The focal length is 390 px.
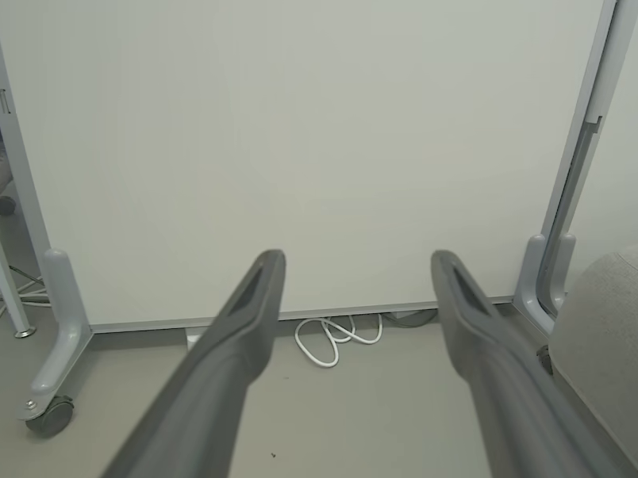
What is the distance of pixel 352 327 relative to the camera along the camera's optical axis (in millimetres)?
899

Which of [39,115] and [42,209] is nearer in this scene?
[39,115]

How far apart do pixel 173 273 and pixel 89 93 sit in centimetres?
33.2

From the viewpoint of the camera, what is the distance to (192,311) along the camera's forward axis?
2.677 feet

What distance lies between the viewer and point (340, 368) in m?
0.794

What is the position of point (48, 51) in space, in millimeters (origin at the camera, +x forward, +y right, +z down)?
(595, -391, -273)

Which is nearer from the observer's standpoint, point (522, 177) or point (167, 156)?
point (167, 156)

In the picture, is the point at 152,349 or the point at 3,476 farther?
the point at 152,349

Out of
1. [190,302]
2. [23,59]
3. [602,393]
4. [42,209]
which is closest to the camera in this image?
[602,393]

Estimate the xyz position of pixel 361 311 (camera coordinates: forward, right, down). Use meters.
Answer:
(0.856, 0.096, 0.162)

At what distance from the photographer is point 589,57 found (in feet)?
2.123

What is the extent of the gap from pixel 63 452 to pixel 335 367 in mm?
463

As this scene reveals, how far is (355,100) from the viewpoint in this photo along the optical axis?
65.5 centimetres

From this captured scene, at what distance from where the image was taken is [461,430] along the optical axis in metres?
0.649

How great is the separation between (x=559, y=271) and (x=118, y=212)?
930 millimetres

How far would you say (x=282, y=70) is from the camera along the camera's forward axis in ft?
2.056

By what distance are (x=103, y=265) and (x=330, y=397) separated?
1.580 ft

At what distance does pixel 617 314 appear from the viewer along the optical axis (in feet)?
1.608

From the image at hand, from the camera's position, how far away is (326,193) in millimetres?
727

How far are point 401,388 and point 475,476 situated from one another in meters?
0.201

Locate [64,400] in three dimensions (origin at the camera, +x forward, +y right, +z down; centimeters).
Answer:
(68.7, -41.8, 26.8)

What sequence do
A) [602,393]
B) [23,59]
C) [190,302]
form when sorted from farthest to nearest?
[190,302], [23,59], [602,393]

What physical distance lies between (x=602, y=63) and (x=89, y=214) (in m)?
0.972
